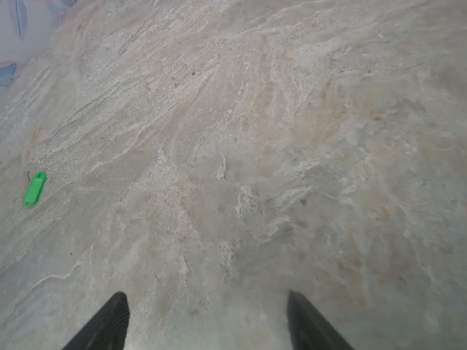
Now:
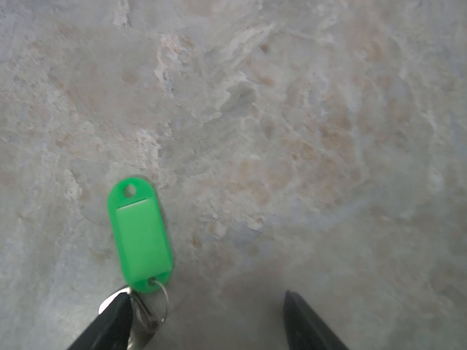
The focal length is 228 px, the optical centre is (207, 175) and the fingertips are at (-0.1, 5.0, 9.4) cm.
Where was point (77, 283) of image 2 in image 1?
[178, 325]
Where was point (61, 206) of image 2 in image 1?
[176, 276]
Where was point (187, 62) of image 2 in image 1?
[254, 204]
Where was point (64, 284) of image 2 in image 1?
[171, 323]
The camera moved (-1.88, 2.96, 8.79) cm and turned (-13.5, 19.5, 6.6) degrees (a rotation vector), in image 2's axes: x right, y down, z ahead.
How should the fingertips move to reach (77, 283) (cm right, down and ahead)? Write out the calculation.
Match in image 1: (178, 325)
Lens distortion: small
Corrected for the turn = (178, 325) rotated by (13.5, -19.5, -6.6) degrees = (116, 273)
Parallax in x = 116 − 77 = 39 px
Pixels from centre = 116 − 207 = -91 px
Depth = (focal length × move right − pixels from centre × move ahead) ÷ parallax = (228 × (-1.88) − (-91) × 8.79) ÷ 39 = (-428.64 − (-799.89)) ÷ 39 = 371.25 ÷ 39 = 9.5 cm
Right of the camera ≈ -5.4 cm
Down from the camera ≈ 4.2 cm
From the fingertips = (right, down, depth) − fingertips = (-5.4, 4.2, 9.5) − (-0.1, 5.0, 9.4) = (-5.3, -0.8, 0.1) cm
Would the fingertips close on that exact spot? no
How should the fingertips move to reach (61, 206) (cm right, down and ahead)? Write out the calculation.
Match in image 1: (176, 276)
Lens distortion: small
Corrected for the turn = (176, 276) rotated by (13.5, -19.5, -6.6) degrees = (105, 231)
Parallax in x = 105 − 61 = 44 px
Pixels from centre = 105 − 207 = -102 px
Depth = (focal length × move right − pixels from centre × move ahead) ÷ parallax = (228 × (-1.88) − (-102) × 8.79) ÷ 44 = (-428.64 − (-896.58)) ÷ 44 = 467.94 ÷ 44 = 10.6 cm
Right of the camera = (x − centre x) × depth ÷ focal length = (61 − 207) × 10.6 ÷ 228 = -6.8 cm
Down from the camera = (y − centre y) × depth ÷ focal length = (206 − 175) × 10.6 ÷ 228 = 1.4 cm
From the fingertips = (right, down, depth) − fingertips = (-6.8, 1.4, 10.6) − (-0.1, 5.0, 9.4) = (-6.7, -3.6, 1.2) cm
Would the fingertips close on that exact spot? no
